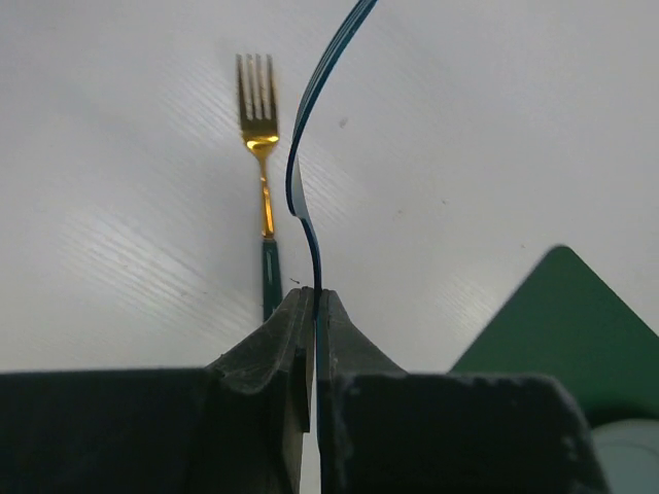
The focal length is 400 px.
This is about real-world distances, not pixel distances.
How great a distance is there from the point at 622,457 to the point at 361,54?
413 millimetres

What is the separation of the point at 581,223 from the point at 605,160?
5.1 cm

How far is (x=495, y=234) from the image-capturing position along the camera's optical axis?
29.9 cm

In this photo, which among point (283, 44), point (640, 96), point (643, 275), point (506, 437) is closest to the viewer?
point (506, 437)

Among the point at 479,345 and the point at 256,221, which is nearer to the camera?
the point at 256,221

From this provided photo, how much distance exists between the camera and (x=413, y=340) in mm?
304

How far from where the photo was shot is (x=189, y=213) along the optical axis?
25.4 cm

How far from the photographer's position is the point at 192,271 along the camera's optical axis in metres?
0.262

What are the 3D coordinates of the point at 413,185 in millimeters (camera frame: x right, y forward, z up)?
(55, 279, 45)

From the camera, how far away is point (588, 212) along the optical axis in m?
0.311

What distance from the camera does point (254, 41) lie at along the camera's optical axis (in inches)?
9.44

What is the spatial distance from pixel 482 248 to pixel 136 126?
247 millimetres

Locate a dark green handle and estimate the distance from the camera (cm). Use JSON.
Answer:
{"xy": [271, 273], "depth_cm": 26.8}

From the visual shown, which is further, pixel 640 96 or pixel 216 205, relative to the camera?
pixel 640 96

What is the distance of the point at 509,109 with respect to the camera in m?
0.281

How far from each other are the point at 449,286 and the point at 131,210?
0.224 m

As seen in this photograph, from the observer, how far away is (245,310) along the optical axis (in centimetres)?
27.5

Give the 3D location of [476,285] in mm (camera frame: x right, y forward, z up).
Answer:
(108, 305, -26)
